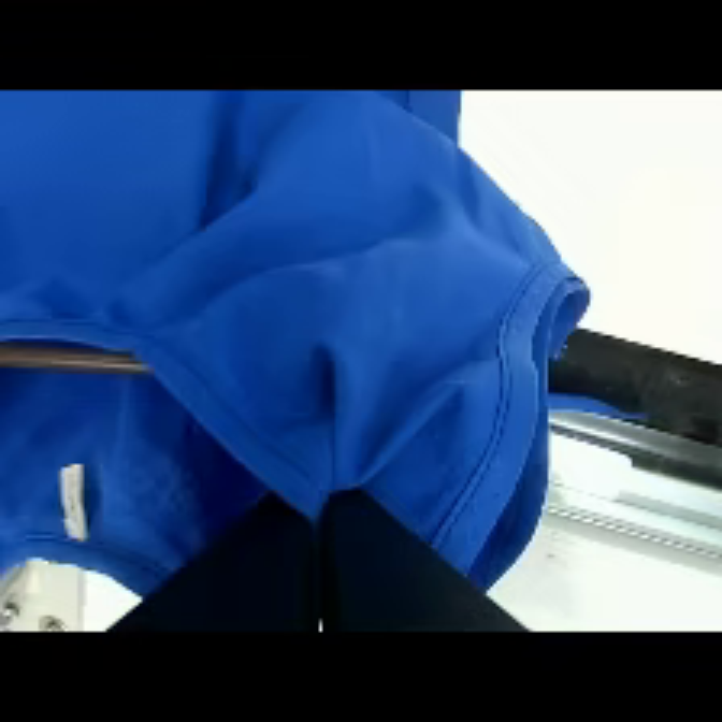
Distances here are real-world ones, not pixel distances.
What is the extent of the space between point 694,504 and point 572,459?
64 mm

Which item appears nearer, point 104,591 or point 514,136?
point 514,136

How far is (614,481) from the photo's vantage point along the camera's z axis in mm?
379

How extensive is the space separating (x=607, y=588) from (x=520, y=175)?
230 mm

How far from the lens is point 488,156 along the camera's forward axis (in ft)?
1.03

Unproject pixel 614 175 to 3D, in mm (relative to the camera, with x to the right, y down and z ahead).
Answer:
(125, -93, 308)

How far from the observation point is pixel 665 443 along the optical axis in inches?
14.31

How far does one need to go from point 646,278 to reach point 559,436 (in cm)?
9.0

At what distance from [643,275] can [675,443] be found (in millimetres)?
91

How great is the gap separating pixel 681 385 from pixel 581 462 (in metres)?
0.06

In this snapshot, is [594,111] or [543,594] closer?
[594,111]

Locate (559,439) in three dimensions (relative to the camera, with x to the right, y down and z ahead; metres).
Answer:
(0.125, 0.020, 0.376)

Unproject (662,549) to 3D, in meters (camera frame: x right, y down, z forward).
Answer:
(0.182, 0.078, 0.386)

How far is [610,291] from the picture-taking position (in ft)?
1.08

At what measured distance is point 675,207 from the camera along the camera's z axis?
308 millimetres

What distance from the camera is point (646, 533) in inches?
15.18

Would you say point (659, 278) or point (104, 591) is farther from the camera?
point (104, 591)

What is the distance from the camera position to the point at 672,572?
39.0 centimetres

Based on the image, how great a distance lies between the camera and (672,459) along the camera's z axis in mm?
367

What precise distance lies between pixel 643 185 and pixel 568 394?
10.2 centimetres

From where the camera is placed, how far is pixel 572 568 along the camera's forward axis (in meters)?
0.41
